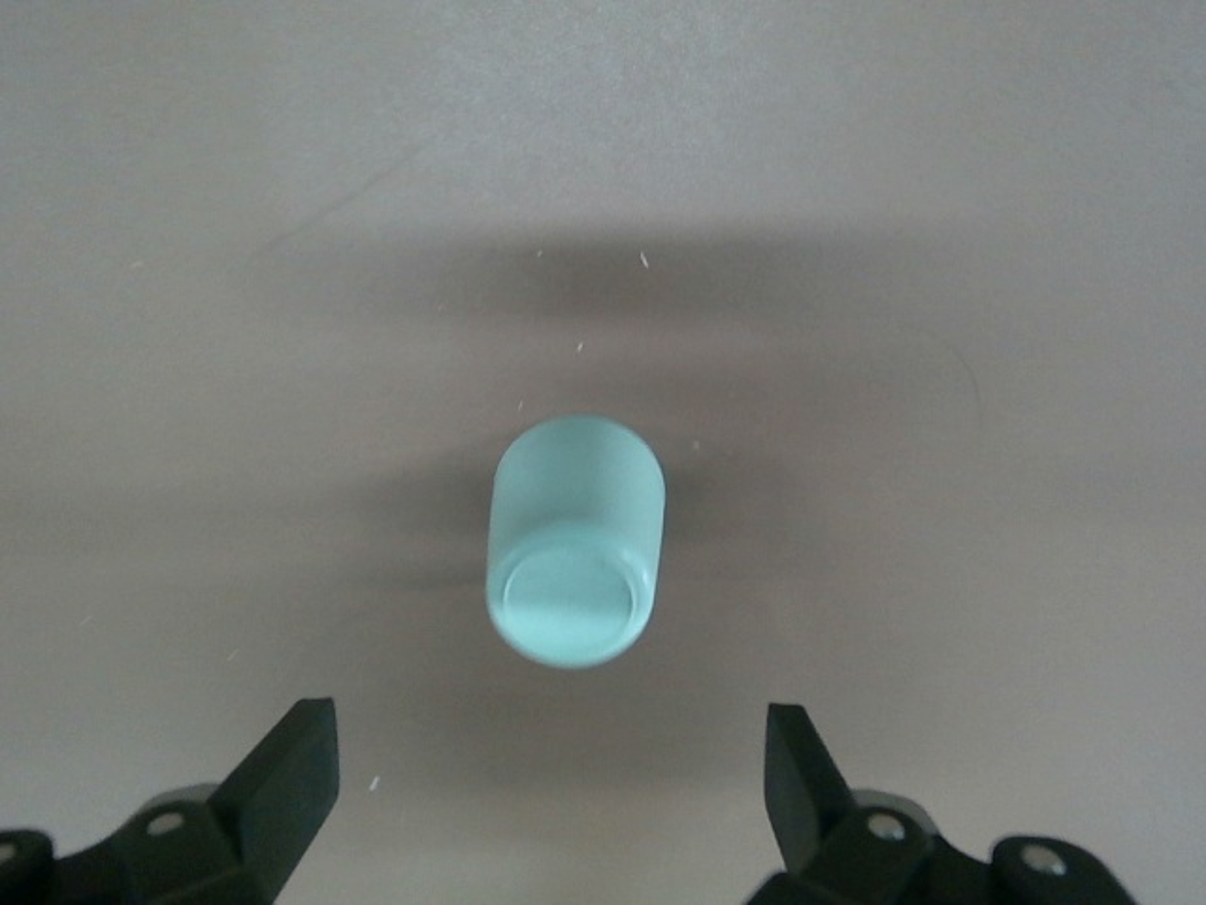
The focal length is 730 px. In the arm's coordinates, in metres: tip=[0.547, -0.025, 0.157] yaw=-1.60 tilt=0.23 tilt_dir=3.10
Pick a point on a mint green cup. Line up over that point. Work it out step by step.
Mint green cup: pixel (575, 542)
Spot straight below the gripper: (571, 564)
Offset right in the picture ≈ 0.001 m
Offset up in the picture ≈ 0.007 m
Picture right, in the arm's axes = (cos(yaw), sin(yaw)) = (cos(-1.60), sin(-1.60)) = (-0.029, -1.000)
Picture up, in the arm's axes = (-sin(yaw), cos(yaw)) = (1.000, -0.029)
Move = offset right × picture right + offset up × picture up = 0.001 × (-0.029, -1.000) + 0.007 × (1.000, -0.029) = (0.007, -0.001) m
New position = tip + move = (0.547, -0.025) + (0.007, -0.001) = (0.554, -0.026) m
Length of the move = √(0.007² + (-0.001)²) = 0.007 m
Lined up before the move (within 0.02 m)? 0.007 < 0.02, so yes
